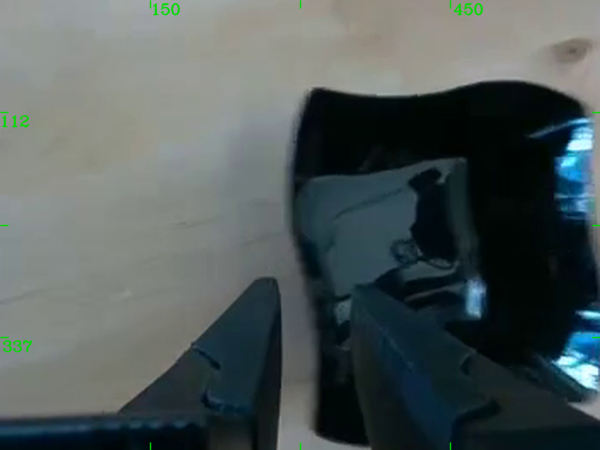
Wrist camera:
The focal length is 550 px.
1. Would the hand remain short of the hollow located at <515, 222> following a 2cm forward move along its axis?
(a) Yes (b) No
a
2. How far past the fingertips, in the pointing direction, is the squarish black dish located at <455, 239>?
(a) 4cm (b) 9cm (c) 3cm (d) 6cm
d
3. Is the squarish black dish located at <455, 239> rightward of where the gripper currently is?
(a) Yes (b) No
a
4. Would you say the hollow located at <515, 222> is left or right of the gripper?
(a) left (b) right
b
